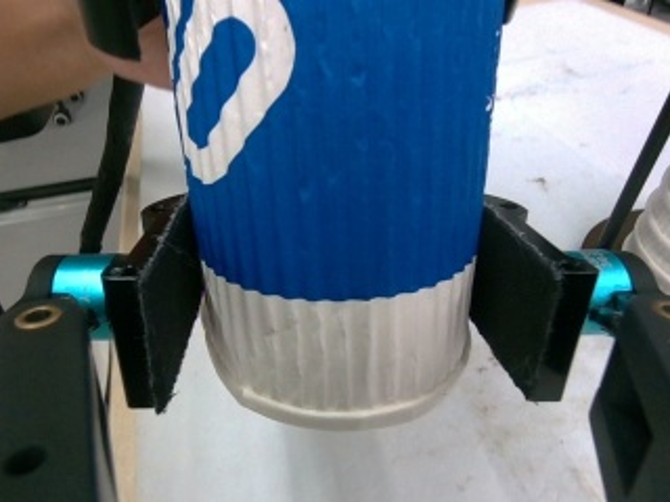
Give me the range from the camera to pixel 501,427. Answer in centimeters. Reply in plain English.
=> Measured from the camera, pixel 501,427 is 18.9 centimeters away.
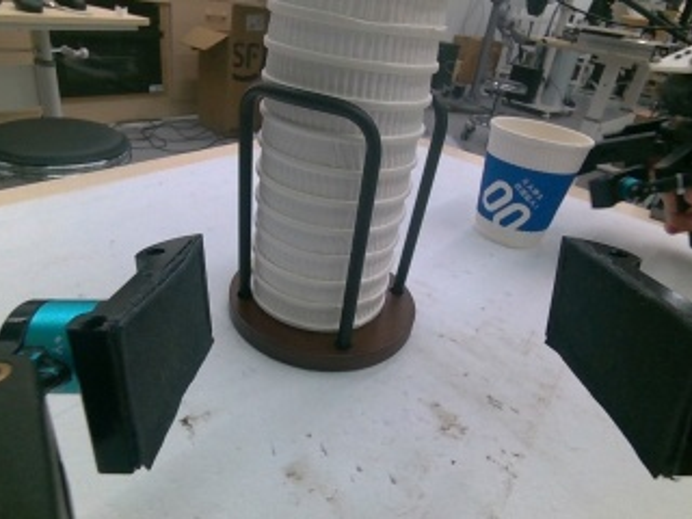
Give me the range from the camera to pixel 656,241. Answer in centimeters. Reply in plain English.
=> Measured from the camera, pixel 656,241 is 46.0 centimeters away.
